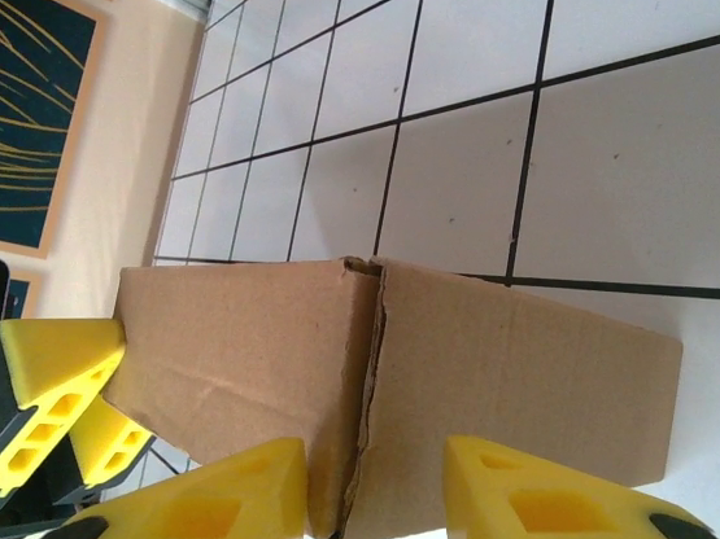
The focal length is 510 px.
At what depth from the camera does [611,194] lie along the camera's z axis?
217 mm

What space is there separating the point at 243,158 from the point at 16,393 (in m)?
0.367

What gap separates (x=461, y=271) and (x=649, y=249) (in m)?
0.093

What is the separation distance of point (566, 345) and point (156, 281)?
12.7 cm

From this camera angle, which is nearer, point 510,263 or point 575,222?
point 575,222

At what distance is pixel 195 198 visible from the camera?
1.883ft

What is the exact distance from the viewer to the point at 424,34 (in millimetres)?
333

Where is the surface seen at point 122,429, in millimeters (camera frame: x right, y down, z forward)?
(-100, 68, 214)

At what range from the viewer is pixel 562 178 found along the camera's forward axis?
237 millimetres

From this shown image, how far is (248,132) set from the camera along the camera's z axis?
0.504m

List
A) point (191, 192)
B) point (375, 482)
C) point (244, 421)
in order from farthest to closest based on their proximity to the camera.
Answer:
point (191, 192) → point (244, 421) → point (375, 482)

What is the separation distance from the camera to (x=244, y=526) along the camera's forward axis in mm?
62

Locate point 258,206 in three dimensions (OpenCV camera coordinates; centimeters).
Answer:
(-9.0, -5.6, 45.6)

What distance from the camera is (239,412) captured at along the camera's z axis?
11.6cm

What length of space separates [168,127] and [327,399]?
73.6 cm

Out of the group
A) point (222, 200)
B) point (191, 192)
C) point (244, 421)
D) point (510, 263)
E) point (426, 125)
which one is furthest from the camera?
point (191, 192)

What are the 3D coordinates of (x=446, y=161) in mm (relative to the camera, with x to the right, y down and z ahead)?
(50, -62, 294)

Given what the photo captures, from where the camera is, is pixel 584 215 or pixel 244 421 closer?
pixel 244 421

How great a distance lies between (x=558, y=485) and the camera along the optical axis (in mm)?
70

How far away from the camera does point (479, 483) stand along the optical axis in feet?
0.232

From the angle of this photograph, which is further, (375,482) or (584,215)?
(584,215)

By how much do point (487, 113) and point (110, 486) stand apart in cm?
26.2

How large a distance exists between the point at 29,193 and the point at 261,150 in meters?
0.359
